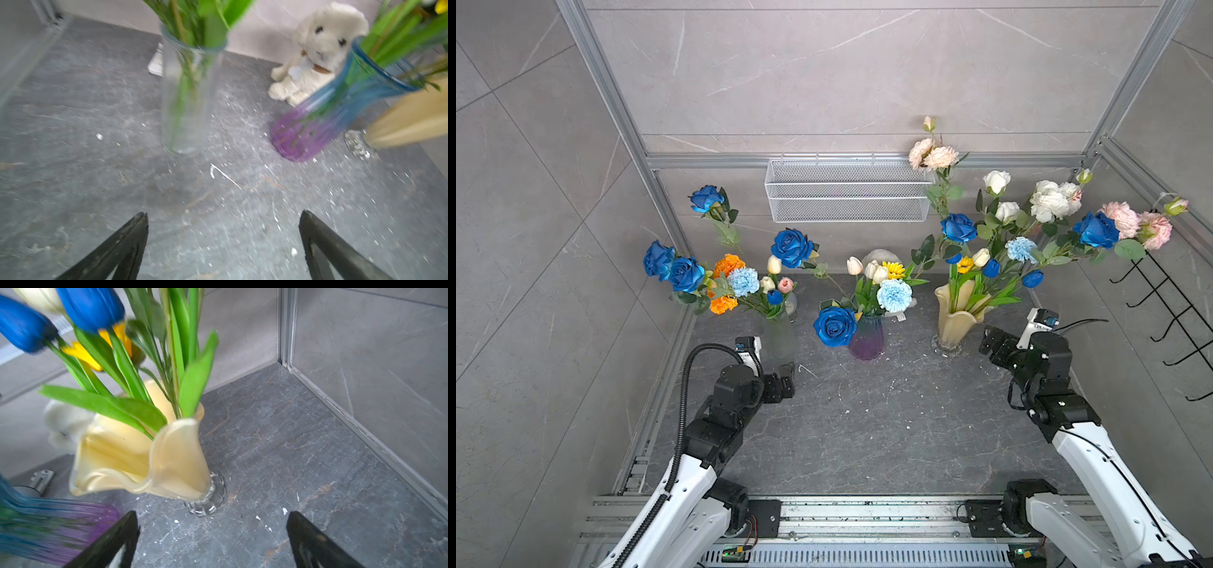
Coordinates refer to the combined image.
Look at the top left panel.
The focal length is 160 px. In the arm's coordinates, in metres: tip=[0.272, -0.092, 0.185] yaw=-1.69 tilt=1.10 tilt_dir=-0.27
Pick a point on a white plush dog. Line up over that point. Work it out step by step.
White plush dog: at (321, 48)
Where the gripper would land: (191, 239)
Error right in the picture ~ 0.215 m
Error up in the picture ~ 0.306 m
Picture right, in the arm's axes = (cos(yaw), sin(yaw)) = (cos(-1.69), sin(-1.69)) = (-0.119, -0.993)
Picture up, in the arm's axes = (-sin(yaw), cos(yaw)) = (0.993, -0.119)
Move = error right * picture right + error up * picture up = 0.215 * (-0.119, -0.993) + 0.306 * (0.993, -0.119) = (0.278, -0.250) m
Goal = tip + move = (0.272, -0.092) + (0.278, -0.250) = (0.550, -0.342) m
Distance to move = sqrt(0.278**2 + (-0.250)**2) = 0.374 m
Lined up to begin with (within 0.02 m)? 0.374 >= 0.02, so no
